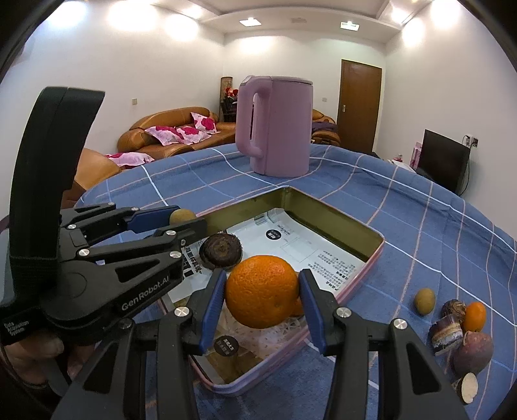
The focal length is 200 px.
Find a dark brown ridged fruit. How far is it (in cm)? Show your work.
Location: (220, 251)
Edges: (198, 251), (242, 251)
Span in pixels = 242 − 198 = 44 px
Actual span ≈ 4.4 cm
Depth = focal length × actual span / span in pixels = 200 × 4.4 / 44 = 20.0 cm
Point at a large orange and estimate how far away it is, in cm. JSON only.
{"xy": [261, 292], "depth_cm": 10.1}
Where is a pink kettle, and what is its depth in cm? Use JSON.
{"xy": [275, 126], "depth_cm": 35.7}
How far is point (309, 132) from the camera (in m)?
0.39
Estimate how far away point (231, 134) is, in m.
2.83
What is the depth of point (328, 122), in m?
3.27
